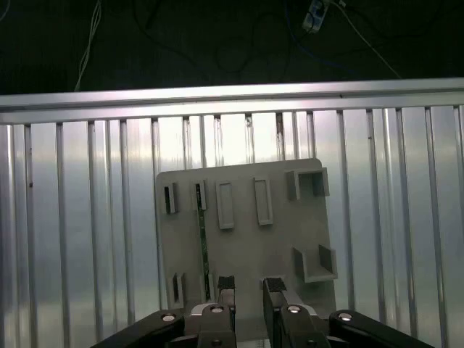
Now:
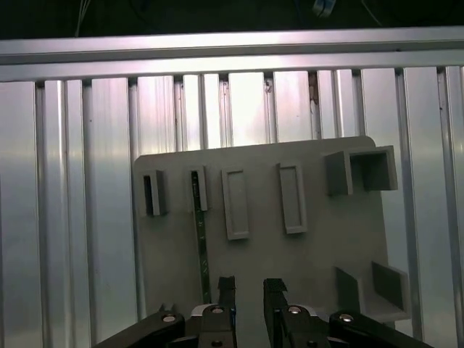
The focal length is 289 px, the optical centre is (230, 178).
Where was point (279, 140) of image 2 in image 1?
[255, 160]
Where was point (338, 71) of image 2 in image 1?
[296, 112]
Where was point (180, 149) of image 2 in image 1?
[187, 167]
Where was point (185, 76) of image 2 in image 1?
[190, 116]
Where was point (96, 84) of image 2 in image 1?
[129, 122]
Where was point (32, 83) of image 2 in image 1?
[85, 122]
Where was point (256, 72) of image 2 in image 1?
[239, 113]
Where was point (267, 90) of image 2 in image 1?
[247, 125]
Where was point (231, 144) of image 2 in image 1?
[222, 163]
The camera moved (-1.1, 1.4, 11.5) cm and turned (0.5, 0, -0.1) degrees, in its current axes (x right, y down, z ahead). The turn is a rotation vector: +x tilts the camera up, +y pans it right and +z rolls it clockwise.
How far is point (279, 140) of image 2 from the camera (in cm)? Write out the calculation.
Match in image 1: (255, 160)
Lens distortion: small
With the camera's turn undone = (255, 160) rotated by (-0.5, 0, 0.1) degrees = (255, 163)
Shift in x = 255 − 279 = -24 px
Pixels from centre = 255 − 230 = 25 px
Depth = (focal length × move right − pixels from centre × move ahead) ÷ shift = (289 × (-1.1) − 25 × 11.5) ÷ (-24) = (-317.9 − 287.5) ÷ (-24) = -605.4 ÷ (-24) = 25.2 cm
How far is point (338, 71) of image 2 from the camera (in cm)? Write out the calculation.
Match in image 1: (296, 112)
Lens distortion: small
With the camera's turn undone = (296, 112) rotated by (-0.5, 0, 0.1) degrees = (296, 115)
Shift in y = 115 − 71 = 44 px
Pixels from centre = 115 − 178 = -63 px
Depth = (focal length × move down − pixels from centre × move ahead) ÷ shift = (289 × 1.4 − (-63) × 11.5) ÷ 44 = (404.6 − (-724.5)) ÷ 44 = 1129.1 ÷ 44 = 25.7 cm
